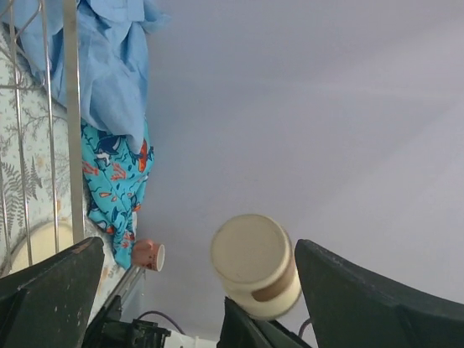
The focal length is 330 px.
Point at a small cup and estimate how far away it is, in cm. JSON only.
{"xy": [147, 253], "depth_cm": 81.5}
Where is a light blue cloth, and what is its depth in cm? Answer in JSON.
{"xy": [112, 25], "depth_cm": 55.4}
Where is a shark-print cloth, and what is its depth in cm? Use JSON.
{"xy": [116, 172], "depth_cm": 60.0}
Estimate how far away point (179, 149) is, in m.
0.849
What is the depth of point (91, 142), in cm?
54.4
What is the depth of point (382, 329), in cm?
7.8
